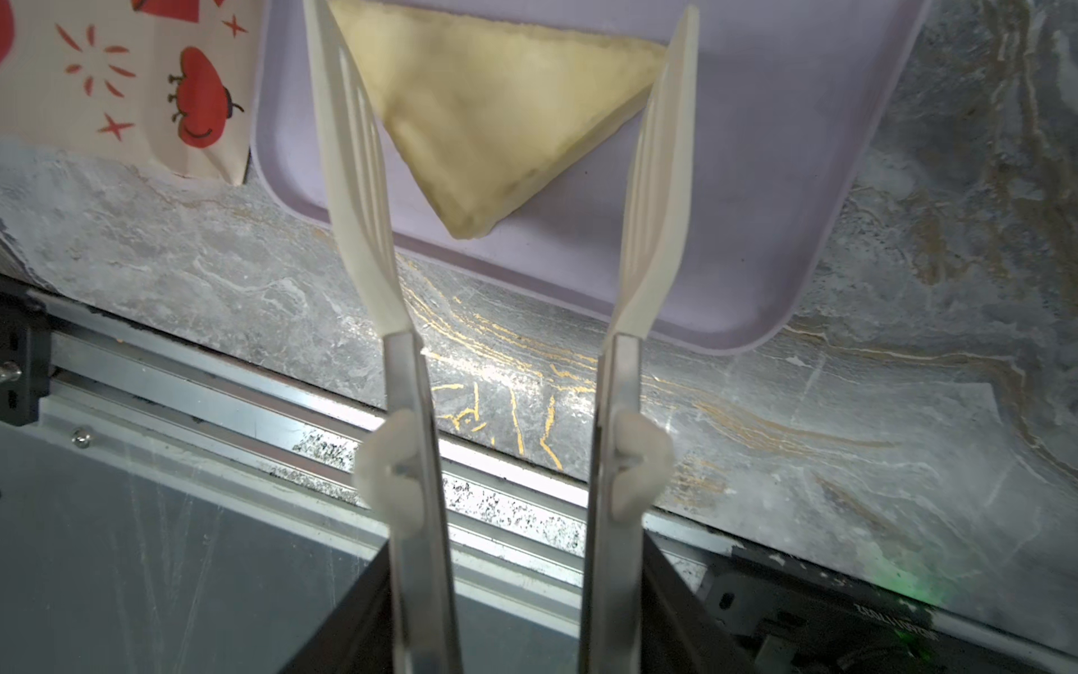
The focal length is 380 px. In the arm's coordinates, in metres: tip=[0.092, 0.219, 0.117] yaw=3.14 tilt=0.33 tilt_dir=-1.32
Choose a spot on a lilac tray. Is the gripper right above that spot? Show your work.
Lilac tray: at (803, 64)
Where the gripper would land: (551, 397)
Error right in the image ≈ 0.110 m
Error up in the image ≈ 0.148 m
Image right, in the arm's axes = (cos(yaw), sin(yaw)) = (cos(3.14), sin(3.14)) = (-1.000, 0.002)
Image up, in the arm's axes = (-sin(yaw), cos(yaw)) = (-0.002, -1.000)
Move = error right × image right + error up × image up = 0.110 × (-1.000, 0.002) + 0.148 × (-0.002, -1.000) = (-0.110, -0.148) m
Goal = tip + move = (0.092, 0.219) + (-0.110, -0.148) = (-0.018, 0.071) m
Length of the move = √((-0.110)² + (-0.148)²) = 0.184 m
Lined up (within 0.02 m)? 0.184 ≥ 0.02, so no
